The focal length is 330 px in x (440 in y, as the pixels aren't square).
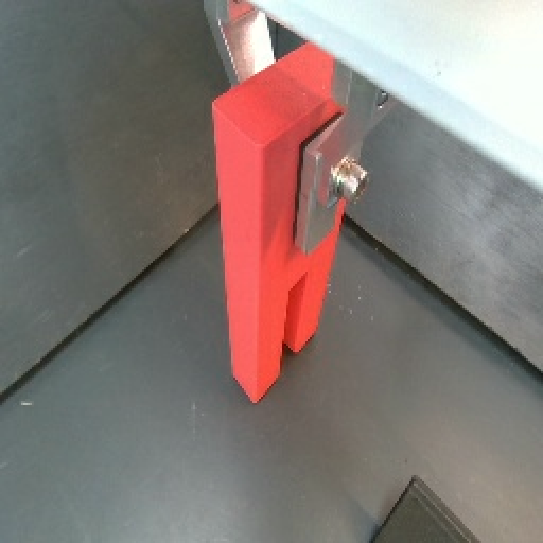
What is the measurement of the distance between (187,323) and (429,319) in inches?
7.30

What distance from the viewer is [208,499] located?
194 mm

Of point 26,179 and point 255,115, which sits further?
point 26,179

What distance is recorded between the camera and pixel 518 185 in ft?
0.77

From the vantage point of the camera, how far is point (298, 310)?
0.21 meters

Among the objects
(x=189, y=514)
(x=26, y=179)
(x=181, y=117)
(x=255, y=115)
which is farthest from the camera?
(x=181, y=117)

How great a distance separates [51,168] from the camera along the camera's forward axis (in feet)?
0.72

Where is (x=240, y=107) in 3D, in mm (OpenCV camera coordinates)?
(-9, -47, 124)

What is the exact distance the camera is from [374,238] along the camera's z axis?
0.29m

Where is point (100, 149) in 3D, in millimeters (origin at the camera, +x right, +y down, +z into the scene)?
(-118, -67, 238)

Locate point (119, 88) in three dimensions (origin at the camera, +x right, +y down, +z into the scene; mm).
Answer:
(-108, -103, 244)

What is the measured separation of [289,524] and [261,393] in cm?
5.9

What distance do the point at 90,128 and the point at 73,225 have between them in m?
0.05

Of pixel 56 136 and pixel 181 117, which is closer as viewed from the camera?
pixel 56 136

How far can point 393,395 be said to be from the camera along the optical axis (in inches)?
8.96

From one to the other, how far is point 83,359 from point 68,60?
6.09 inches

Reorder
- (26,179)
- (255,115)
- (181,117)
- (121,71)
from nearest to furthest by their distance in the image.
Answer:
(255,115), (26,179), (121,71), (181,117)

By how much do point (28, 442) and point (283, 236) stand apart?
0.19 metres

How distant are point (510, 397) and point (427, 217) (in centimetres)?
11.2

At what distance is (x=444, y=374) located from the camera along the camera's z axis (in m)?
0.24

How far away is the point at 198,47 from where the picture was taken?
279mm

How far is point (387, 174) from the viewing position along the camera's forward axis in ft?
0.90
